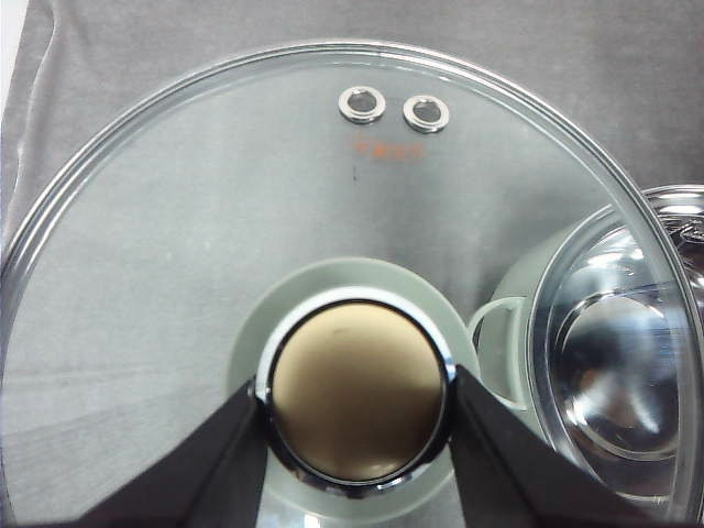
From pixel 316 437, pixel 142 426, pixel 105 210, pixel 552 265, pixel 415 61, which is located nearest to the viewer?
pixel 316 437

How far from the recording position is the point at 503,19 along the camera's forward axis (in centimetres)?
54.2

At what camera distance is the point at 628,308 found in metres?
0.422

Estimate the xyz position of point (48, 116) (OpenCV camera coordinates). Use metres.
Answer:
(-0.322, -0.149, 0.508)

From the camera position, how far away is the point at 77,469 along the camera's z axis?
1.386ft

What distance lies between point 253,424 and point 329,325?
0.084 feet

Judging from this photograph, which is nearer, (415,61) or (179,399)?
(415,61)

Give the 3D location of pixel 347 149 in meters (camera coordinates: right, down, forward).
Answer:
(-0.019, -0.115, 0.503)

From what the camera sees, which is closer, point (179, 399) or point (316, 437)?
point (316, 437)

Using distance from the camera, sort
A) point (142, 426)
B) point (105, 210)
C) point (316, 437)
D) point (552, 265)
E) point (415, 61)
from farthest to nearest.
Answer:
point (105, 210) > point (142, 426) > point (552, 265) > point (415, 61) > point (316, 437)

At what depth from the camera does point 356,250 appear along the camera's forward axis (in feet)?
1.553

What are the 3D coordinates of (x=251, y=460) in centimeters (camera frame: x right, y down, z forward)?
(-2.3, 4.0, 10.2)

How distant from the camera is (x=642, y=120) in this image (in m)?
0.509

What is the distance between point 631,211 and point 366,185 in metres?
0.336

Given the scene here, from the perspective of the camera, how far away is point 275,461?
113 mm

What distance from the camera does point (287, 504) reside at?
0.424ft

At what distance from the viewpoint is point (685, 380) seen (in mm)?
171

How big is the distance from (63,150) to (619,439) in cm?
57.1

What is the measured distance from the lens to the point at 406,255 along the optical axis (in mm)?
472

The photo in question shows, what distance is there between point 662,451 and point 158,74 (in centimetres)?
58.1

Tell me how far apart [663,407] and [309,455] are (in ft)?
1.307

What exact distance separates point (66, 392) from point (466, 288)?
366mm

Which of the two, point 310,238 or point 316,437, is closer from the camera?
point 316,437
